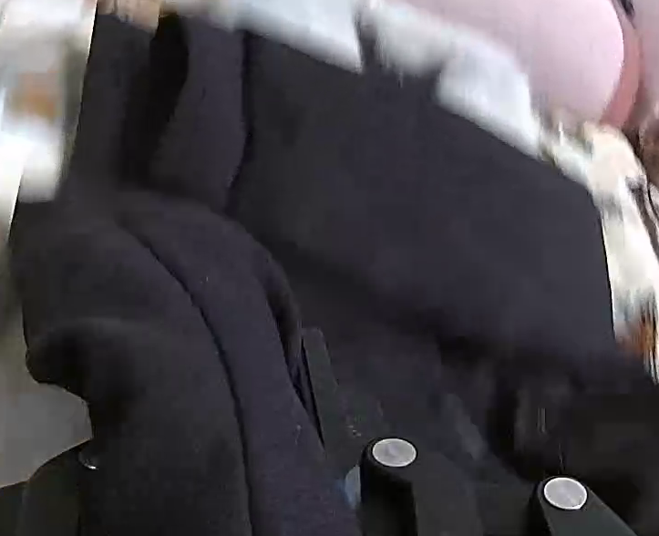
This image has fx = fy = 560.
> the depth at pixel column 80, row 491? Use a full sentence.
Along the camera's viewing axis, pixel column 80, row 491 is 7.1 centimeters out.
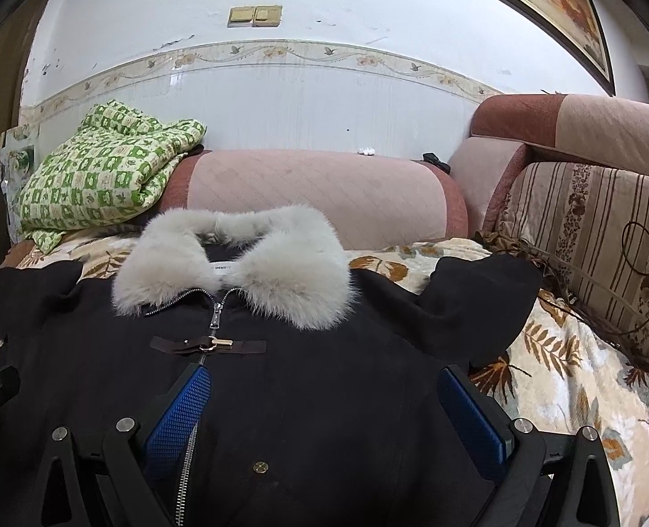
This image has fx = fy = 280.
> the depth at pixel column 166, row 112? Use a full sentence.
Along the camera's viewing axis, pixel column 166, row 112 is 68.6 centimeters out.
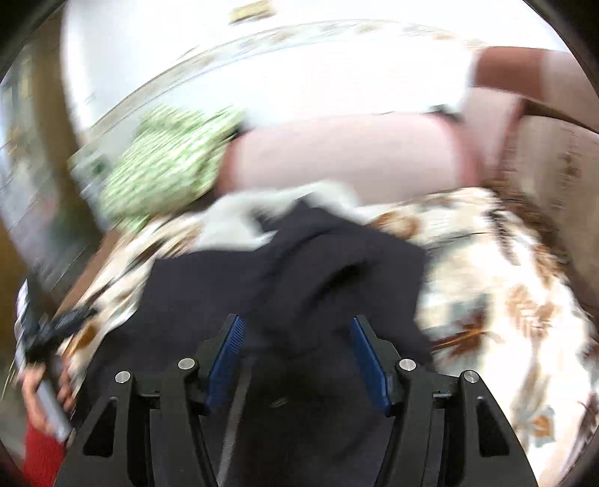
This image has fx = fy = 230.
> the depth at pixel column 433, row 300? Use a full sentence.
Along the camera's viewing axis, pixel column 433, row 300 is 30.4 centimeters out.
